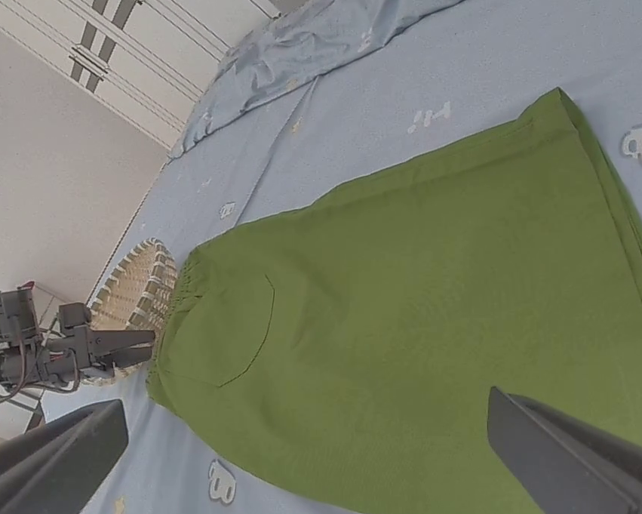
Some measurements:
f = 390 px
point (19, 180) or point (395, 247) nearer to camera
point (395, 247)

point (144, 367) or point (586, 452) nearer to camera
point (586, 452)

point (203, 144) or point (15, 241) nearer to camera
point (203, 144)

